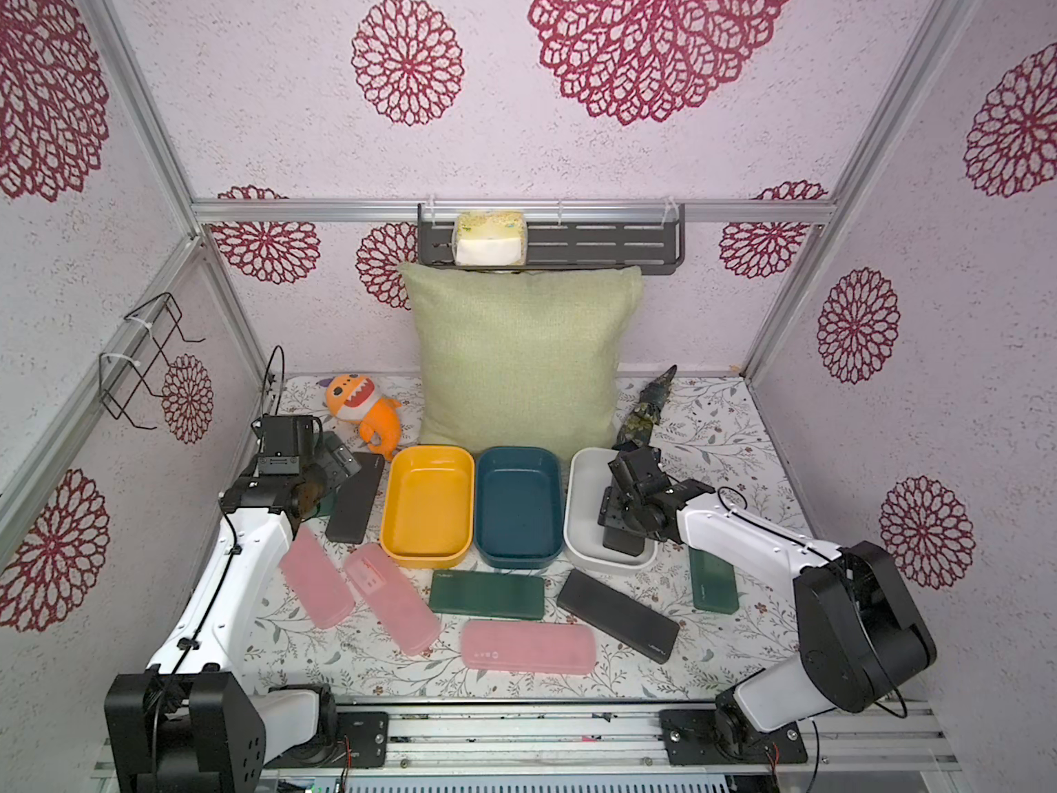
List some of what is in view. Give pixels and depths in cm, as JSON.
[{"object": "dark green pencil case front", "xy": [510, 594], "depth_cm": 89.5}, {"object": "tissue pack on shelf", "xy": [481, 239], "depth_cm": 92.2}]
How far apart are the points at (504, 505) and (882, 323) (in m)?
0.73
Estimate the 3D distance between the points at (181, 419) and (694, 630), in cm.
98.7
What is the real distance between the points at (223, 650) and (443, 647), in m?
0.48
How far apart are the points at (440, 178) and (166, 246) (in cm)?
49.9
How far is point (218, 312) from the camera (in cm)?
109.1
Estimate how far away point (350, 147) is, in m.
0.87
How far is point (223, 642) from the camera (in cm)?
43.1
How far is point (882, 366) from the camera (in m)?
0.88
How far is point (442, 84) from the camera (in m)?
0.81
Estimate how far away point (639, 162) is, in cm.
90.5
